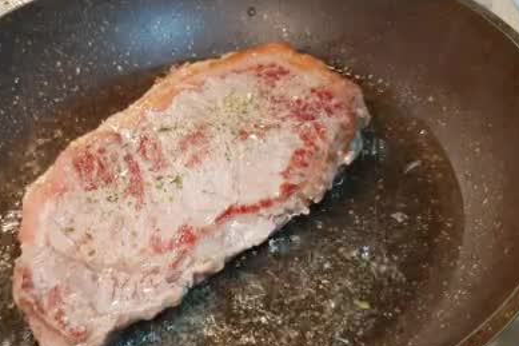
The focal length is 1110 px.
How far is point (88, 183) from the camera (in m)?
0.469
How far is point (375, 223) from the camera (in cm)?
46.8
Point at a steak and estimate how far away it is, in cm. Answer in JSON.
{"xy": [176, 190], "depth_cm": 46.4}
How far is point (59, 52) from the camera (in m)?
0.545
